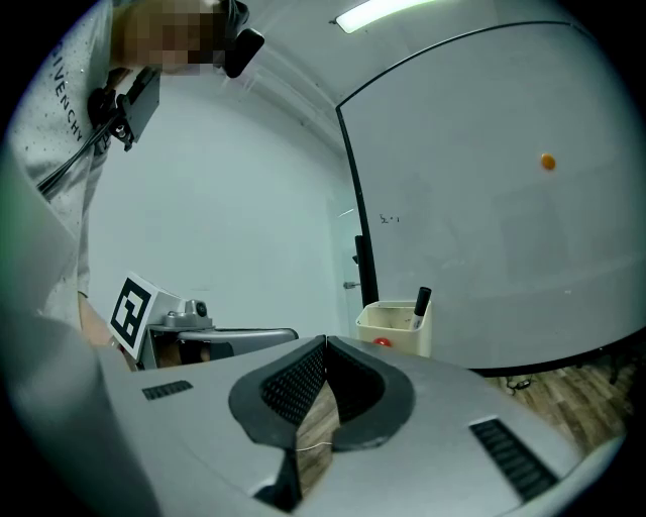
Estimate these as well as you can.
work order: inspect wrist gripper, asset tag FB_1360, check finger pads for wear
- Determine whether the whiteboard marker at (421, 306) is positioned farther from the camera than the spot at pixel (284, 321). Yes or no?
- No
- How far away from the viewer does the spot at pixel (378, 159) sit? Tell me briefly.
- I'd say 359 mm.
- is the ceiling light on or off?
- it's on
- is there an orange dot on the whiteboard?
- yes, there is
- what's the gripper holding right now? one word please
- nothing
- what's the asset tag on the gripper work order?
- the asset tag is FB_1360.
